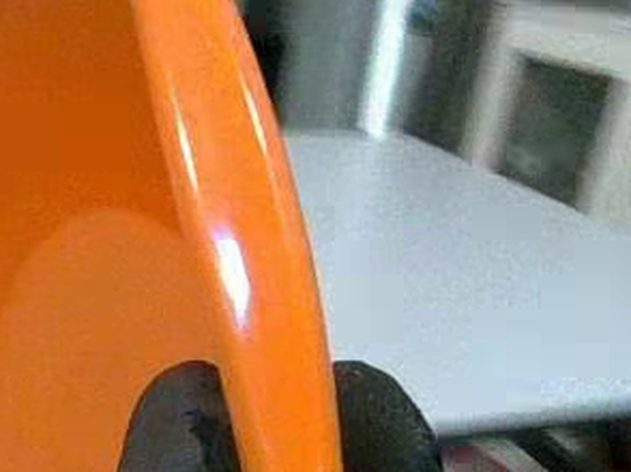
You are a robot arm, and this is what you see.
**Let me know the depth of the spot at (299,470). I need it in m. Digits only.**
0.060

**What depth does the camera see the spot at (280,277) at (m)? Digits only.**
0.064

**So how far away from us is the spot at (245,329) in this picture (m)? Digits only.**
0.062

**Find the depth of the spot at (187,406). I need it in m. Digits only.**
0.072

